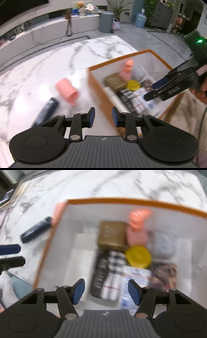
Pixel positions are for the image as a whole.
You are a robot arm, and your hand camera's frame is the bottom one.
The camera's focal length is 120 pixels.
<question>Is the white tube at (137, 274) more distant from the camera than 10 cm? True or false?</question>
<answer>True.</answer>
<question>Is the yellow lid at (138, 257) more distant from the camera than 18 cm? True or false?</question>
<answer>True.</answer>
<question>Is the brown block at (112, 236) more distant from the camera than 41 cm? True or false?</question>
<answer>False.</answer>
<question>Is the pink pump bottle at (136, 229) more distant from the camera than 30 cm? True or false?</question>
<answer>False.</answer>
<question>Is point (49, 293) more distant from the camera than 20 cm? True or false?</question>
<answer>False.</answer>
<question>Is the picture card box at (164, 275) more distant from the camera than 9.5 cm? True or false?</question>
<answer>True.</answer>
